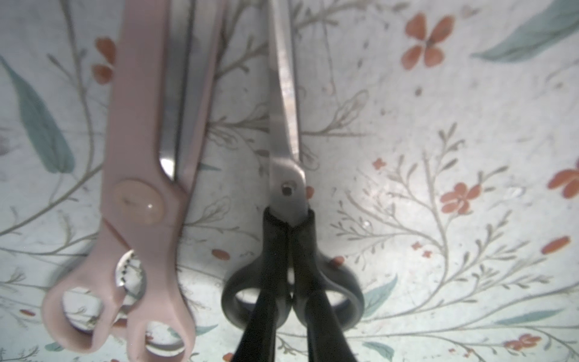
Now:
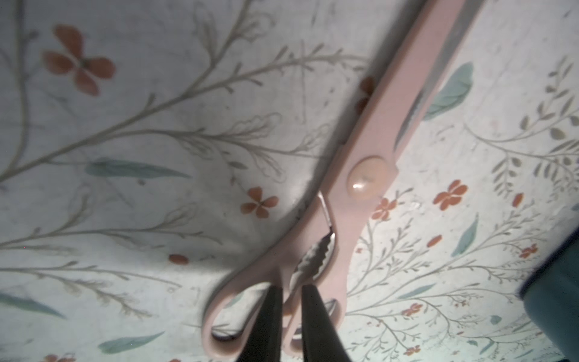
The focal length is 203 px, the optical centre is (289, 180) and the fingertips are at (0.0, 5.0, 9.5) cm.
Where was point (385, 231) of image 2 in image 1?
[466, 229]
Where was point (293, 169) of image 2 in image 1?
[326, 152]
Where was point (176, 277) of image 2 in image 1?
[221, 271]
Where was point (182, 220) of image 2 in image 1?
[218, 215]
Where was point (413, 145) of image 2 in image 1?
[503, 101]
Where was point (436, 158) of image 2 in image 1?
[548, 118]
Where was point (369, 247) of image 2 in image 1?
[442, 250]
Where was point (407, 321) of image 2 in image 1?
[515, 356]
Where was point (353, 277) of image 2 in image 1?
[422, 289]
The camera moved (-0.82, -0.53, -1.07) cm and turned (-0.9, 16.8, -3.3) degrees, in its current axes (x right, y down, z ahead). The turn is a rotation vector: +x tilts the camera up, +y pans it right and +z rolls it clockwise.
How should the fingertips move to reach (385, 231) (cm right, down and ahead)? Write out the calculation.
Match in image 1: (466, 229)
Lens distortion: small
Without the rotation = (466, 229) rotated by (0.9, -16.8, 3.3) degrees = (378, 224)
Parallax in x = 378 - 385 = -7 px, too small to triangulate
Depth: about 10.2 cm
Right of the camera: about 4.8 cm
Down from the camera: about 2.4 cm
From the fingertips = (right, down, depth) - fingertips = (4.8, 2.4, 10.2) - (0.0, 5.0, 9.5) = (4.8, -2.6, 0.7) cm
Would closing now pinch that exact spot? no
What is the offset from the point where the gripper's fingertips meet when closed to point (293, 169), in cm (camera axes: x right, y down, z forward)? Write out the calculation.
Match in image 1: (326, 152)
Lens distortion: small
Without the rotation = (326, 152) rotated by (0.9, -16.8, 3.3) degrees = (268, 149)
Parallax in x = 268 - 293 = -25 px
Pixels from centre = 268 - 289 = -21 px
Depth = (focal length * move right - pixels from centre * move ahead) / parallax = (203 * (-0.82) - (-21) * (-1.07)) / (-25) = (-166.46 - 22.47) / (-25) = -188.93 / (-25) = 7.6 cm
Right of the camera = (x - centre x) * depth / focal length = (293 - 289) * 7.6 / 203 = 0.1 cm
Down from the camera = (y - centre y) * depth / focal length = (169 - 180) * 7.6 / 203 = -0.4 cm
From the fingertips = (right, down, depth) - fingertips = (0.1, -0.4, 7.6) - (0.0, 5.0, 9.5) = (0.1, -5.4, -1.9) cm
Would closing now pinch that exact spot? no
